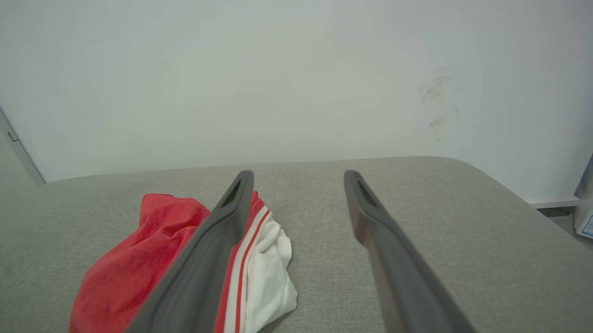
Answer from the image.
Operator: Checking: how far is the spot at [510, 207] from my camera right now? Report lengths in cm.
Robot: 32.1 cm
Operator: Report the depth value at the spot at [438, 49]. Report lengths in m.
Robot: 0.558 m
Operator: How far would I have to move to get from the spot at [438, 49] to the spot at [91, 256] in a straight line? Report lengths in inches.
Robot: 31.7 in
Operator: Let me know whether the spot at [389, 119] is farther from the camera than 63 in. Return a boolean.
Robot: False
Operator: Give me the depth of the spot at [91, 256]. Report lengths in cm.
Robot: 29.0 cm
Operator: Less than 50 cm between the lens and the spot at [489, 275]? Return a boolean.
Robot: True
